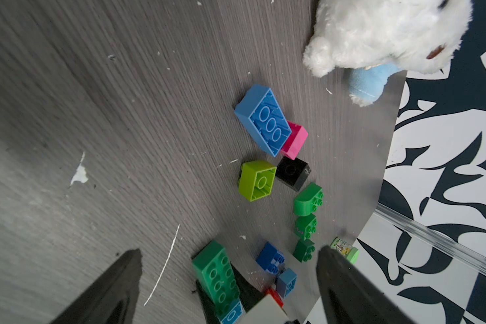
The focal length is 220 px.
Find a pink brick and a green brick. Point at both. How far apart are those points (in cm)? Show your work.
Pink brick: pixel (290, 149), depth ≈ 22.5 cm
Green brick: pixel (211, 262), depth ≈ 22.0 cm
Difference in the image plane ≈ 13.2 cm
Depth difference = 22.5 − 22.0 = 0.5 cm
Distance = √(difference in the image plane² + depth difference²) = √(13.2² + 0.5²) = 13.2 cm
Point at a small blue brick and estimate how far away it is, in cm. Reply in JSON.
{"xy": [257, 111], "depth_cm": 18.9}
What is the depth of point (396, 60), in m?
0.21
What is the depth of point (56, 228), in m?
0.14
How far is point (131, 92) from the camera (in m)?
0.14
